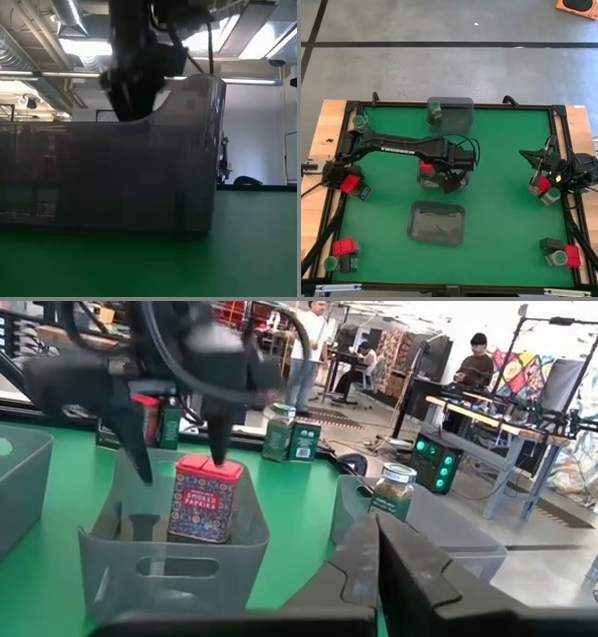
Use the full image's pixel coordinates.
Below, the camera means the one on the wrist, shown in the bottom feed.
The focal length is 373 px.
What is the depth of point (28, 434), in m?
0.38
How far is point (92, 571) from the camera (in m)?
0.27
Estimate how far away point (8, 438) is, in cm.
38.2
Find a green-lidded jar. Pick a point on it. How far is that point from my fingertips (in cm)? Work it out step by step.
Where the fingertips would meet: at (370, 535), depth ≈ 10.9 cm
Green-lidded jar: at (393, 491), depth ≈ 48.7 cm
Forward = object depth − fingertip depth = 48.7 − 10.9 = 37.8 cm
Right of the fingertips ≈ 6.6 cm
Down from the fingertips ≈ 0.6 cm
Straight-line distance = √(forward² + right² + down²) = √(37.8² + 6.6² + 0.6²) = 38.4 cm
